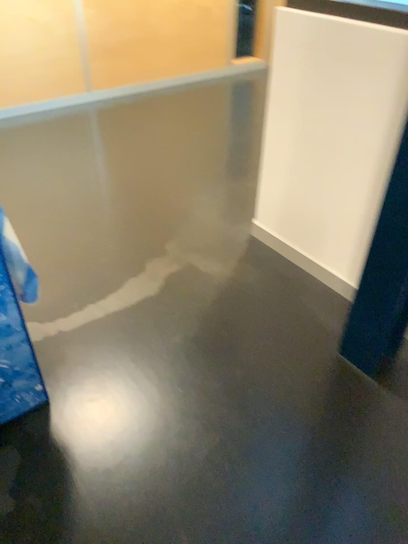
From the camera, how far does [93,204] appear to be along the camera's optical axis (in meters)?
2.71

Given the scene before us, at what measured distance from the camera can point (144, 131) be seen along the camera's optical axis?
3.68 meters

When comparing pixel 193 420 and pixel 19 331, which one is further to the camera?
pixel 193 420

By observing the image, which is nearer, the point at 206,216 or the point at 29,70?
the point at 206,216

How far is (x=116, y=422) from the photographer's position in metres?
1.51

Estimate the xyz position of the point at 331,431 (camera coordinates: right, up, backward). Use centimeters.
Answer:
(43, -55, -149)

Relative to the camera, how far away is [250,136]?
11.7 ft

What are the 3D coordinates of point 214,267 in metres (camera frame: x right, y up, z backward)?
(0.06, -0.01, -2.21)

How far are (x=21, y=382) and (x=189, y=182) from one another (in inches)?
73.0

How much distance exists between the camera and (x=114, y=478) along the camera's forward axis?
1354 mm

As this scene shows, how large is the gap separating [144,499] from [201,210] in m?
1.70

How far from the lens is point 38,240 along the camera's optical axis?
2369 millimetres

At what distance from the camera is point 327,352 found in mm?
1775

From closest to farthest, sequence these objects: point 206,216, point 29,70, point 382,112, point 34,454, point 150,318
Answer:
point 34,454 < point 382,112 < point 150,318 < point 206,216 < point 29,70

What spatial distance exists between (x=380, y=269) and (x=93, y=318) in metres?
1.15

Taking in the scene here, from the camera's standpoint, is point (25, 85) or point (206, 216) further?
point (25, 85)

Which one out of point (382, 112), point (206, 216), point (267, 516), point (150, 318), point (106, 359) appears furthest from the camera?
point (206, 216)

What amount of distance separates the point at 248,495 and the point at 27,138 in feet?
10.5

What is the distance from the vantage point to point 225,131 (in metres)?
3.68

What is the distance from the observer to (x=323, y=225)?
2.02m

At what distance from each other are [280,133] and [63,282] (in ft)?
3.94

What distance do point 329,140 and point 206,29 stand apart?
126 inches

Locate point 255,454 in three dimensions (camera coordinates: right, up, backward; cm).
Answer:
(16, -59, -142)
